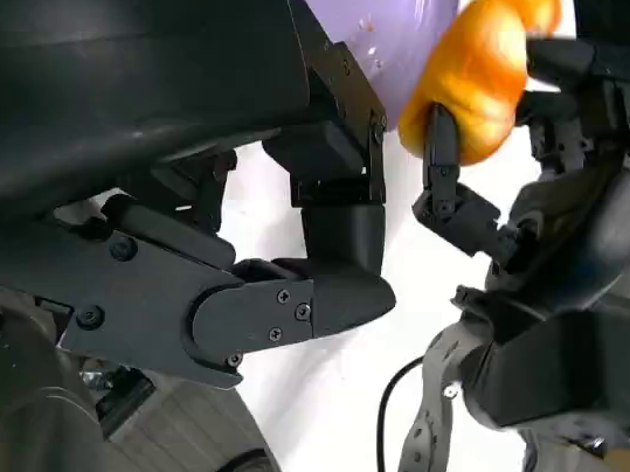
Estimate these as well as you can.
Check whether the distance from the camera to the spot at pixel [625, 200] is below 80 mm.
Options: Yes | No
No
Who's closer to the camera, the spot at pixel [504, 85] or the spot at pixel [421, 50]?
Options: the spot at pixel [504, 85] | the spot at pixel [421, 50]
the spot at pixel [504, 85]
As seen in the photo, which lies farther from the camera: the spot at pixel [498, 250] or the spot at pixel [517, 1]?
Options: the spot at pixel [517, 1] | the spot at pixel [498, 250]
the spot at pixel [498, 250]
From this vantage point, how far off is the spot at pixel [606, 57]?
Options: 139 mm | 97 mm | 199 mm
199 mm
